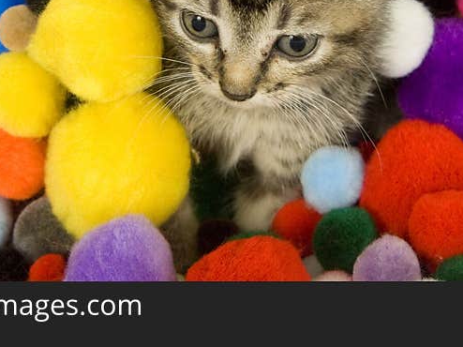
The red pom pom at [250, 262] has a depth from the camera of 362 millimeters.
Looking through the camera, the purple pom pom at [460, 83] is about 406 millimeters away.
